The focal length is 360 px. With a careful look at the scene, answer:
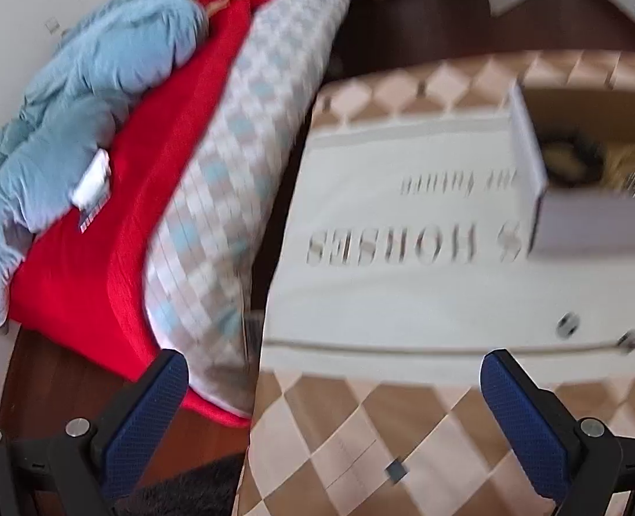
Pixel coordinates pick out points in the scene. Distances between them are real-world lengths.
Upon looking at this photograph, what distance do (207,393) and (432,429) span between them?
28.9 cm

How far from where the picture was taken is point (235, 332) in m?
0.354

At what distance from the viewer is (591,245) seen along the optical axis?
0.201 meters

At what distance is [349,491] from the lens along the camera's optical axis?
197mm

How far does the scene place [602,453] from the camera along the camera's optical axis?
1.96 inches

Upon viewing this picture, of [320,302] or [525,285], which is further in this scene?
[320,302]

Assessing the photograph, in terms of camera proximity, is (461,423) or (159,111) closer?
(461,423)

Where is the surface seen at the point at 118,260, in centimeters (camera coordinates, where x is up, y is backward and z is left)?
(-0.4, -33.4, 21.1)

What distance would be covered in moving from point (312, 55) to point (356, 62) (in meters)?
0.876

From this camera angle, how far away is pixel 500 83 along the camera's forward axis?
330 millimetres

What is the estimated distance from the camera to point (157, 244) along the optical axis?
0.352m

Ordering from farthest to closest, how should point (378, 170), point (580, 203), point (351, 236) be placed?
point (378, 170), point (351, 236), point (580, 203)

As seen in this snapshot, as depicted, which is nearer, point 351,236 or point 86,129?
point 351,236

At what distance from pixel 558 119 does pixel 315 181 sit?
24.3 centimetres

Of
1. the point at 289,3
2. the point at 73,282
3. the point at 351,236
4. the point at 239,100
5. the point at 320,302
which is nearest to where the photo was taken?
the point at 320,302

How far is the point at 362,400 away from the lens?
0.227 meters

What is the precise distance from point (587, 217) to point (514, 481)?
0.172 m

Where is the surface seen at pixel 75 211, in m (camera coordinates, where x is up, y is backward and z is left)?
(0.069, -0.460, 0.378)

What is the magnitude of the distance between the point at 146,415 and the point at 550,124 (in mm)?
337

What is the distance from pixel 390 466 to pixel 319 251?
18.2 cm

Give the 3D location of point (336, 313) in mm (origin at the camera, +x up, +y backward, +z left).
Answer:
(-42, -270, -14)

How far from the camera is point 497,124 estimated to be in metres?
0.302

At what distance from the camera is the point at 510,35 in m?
1.073
